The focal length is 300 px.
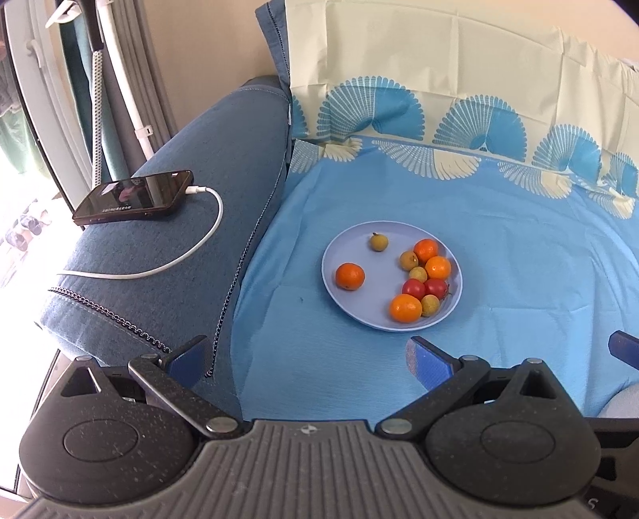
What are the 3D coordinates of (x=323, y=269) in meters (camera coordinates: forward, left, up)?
(0.386, -0.016, -0.003)

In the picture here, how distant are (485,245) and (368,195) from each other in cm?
22.8

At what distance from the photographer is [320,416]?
28.3 centimetres

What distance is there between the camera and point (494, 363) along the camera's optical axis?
300 millimetres

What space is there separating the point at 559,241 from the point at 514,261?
0.498ft

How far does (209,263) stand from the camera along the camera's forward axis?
0.303m

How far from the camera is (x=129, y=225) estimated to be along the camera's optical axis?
26.6 centimetres

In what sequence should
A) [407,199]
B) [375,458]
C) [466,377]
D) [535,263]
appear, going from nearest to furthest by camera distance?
[375,458] → [466,377] → [535,263] → [407,199]

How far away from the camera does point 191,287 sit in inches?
10.67

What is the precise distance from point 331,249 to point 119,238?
274mm

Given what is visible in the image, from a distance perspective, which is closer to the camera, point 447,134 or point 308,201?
point 308,201

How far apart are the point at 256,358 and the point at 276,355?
0.025 metres

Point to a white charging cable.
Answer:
(165, 267)

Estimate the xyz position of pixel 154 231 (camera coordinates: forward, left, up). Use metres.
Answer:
(0.269, 0.158, 0.036)

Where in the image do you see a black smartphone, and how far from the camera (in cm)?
(134,196), 28.5 cm

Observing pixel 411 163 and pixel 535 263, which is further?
pixel 411 163

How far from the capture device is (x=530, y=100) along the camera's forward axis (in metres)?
0.497

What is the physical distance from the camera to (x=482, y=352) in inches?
12.29

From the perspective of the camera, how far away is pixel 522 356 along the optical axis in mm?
299
